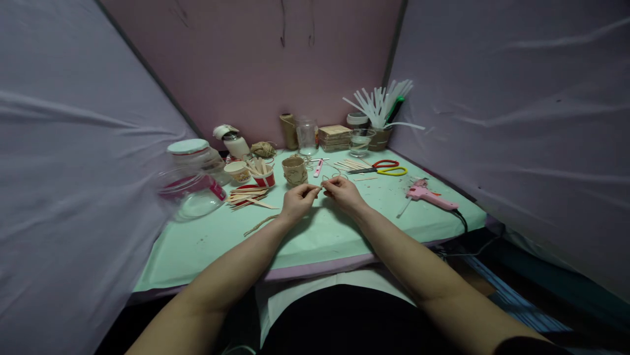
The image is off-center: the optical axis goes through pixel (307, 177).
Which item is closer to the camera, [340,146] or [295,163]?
[295,163]

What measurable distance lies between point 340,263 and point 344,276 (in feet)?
0.121

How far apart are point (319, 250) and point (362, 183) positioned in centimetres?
28.7

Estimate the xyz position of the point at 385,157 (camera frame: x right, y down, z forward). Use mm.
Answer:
(310, -105, 612)

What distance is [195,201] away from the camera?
0.476m

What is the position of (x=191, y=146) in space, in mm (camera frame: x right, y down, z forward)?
(-316, -111, 423)

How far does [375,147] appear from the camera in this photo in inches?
25.51

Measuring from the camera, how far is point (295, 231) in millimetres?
358

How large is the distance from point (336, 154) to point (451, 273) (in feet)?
1.754

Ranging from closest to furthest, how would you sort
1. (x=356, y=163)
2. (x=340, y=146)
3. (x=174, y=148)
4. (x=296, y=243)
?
1. (x=296, y=243)
2. (x=174, y=148)
3. (x=356, y=163)
4. (x=340, y=146)

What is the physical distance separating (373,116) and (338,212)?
48.9 cm

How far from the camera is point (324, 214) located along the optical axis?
0.399 m

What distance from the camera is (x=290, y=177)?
454mm

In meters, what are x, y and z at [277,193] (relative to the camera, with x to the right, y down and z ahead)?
(-0.092, 0.066, 0.481)

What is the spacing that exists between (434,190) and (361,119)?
1.401 feet

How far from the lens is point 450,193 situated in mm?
426

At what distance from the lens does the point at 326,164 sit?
589 millimetres

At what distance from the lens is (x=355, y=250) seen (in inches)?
12.79

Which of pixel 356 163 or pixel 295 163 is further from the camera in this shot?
pixel 356 163

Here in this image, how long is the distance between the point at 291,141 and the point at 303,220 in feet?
1.536

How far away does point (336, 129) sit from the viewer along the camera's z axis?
2.111 ft

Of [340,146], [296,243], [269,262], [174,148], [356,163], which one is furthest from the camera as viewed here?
[340,146]
